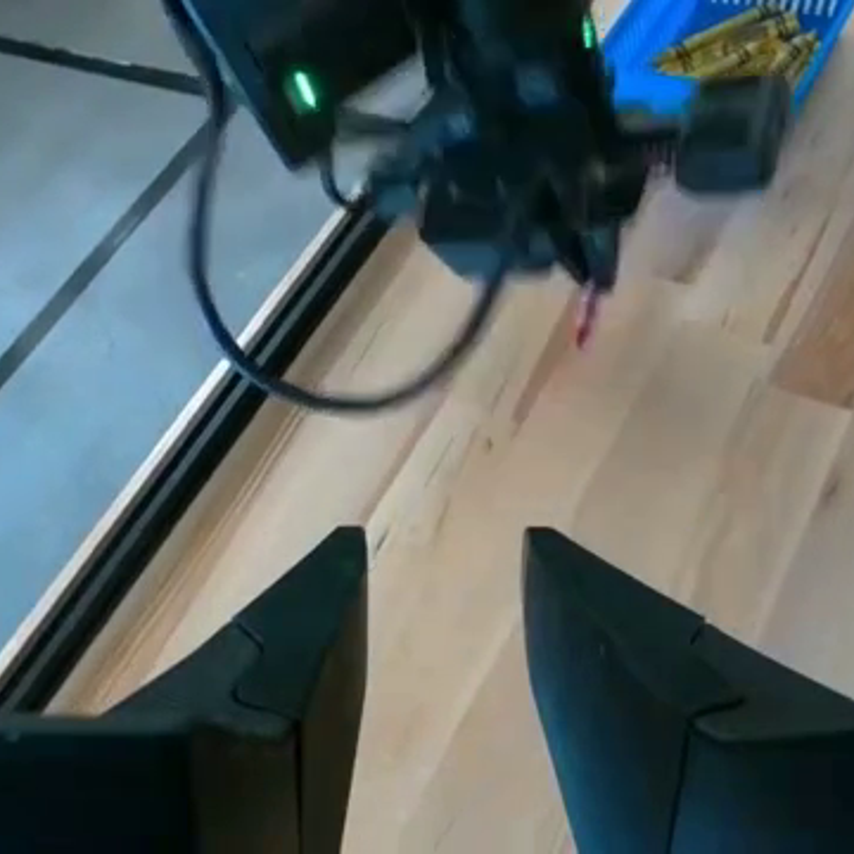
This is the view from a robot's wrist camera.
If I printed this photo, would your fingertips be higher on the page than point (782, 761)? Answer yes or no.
Yes

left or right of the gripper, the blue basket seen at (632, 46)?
Right

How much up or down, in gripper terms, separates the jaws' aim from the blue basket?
11.7 cm up

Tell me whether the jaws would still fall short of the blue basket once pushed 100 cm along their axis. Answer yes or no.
No

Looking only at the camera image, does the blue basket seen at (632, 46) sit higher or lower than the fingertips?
Higher

